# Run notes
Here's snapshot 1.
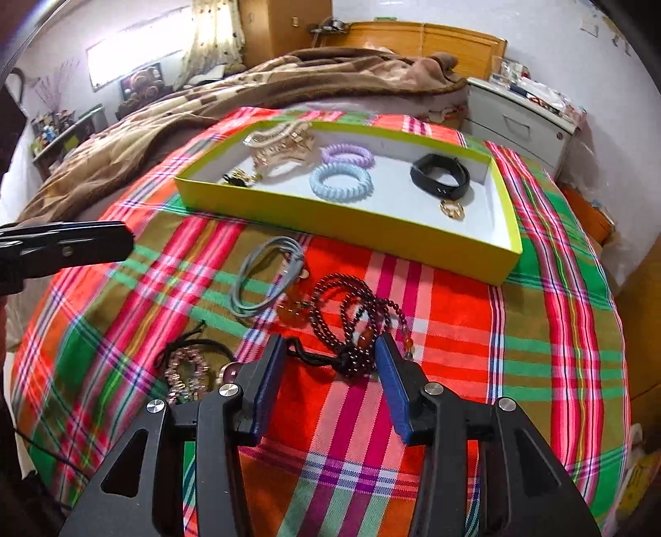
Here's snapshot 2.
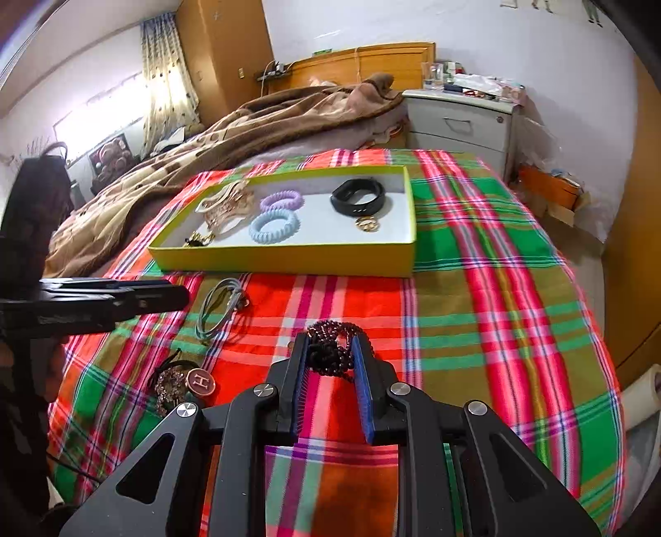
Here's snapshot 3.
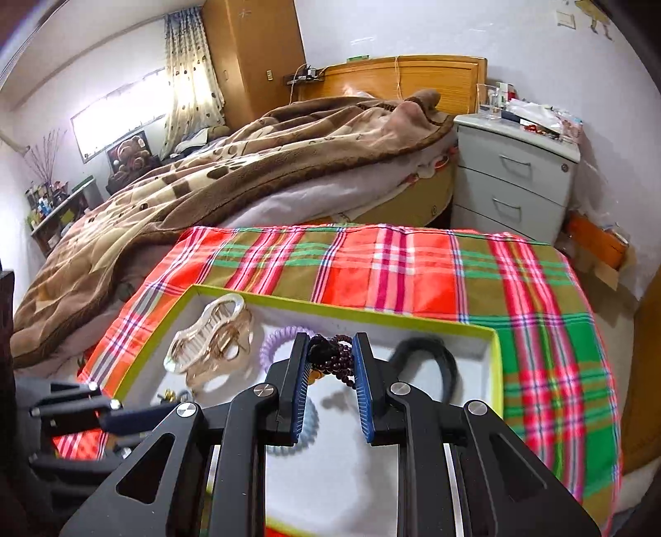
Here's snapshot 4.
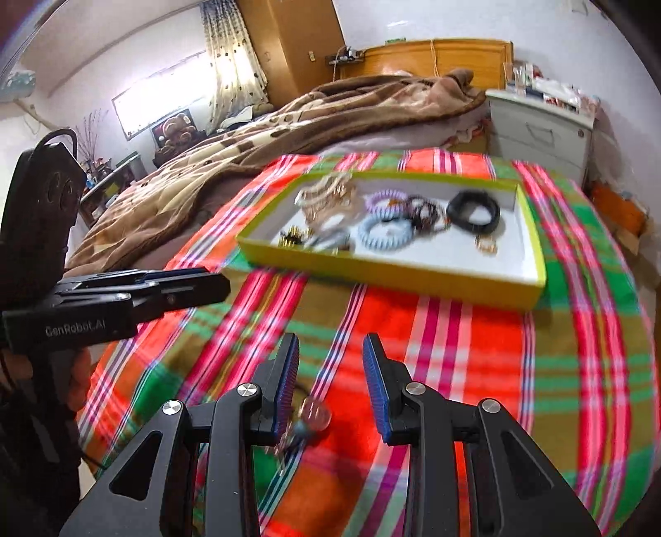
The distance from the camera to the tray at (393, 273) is 18.1 centimetres.
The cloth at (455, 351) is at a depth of 14.9 centimetres.
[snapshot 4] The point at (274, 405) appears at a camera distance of 7.3 centimetres.
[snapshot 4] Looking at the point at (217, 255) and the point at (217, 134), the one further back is the point at (217, 134).
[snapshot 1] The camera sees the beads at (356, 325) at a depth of 13.5 centimetres.
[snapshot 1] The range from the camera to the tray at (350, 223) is 15.4 centimetres.
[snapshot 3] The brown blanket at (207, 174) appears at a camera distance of 73.3 centimetres.
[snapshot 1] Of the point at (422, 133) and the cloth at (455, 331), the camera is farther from the point at (422, 133).
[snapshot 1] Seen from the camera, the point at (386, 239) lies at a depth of 15.4 centimetres.
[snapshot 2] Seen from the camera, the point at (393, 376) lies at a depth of 8.8 centimetres.
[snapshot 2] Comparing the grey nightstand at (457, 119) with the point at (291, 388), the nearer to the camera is the point at (291, 388).
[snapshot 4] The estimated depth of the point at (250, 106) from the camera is 201.1 centimetres.
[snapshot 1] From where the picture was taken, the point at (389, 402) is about 8.6 centimetres away.
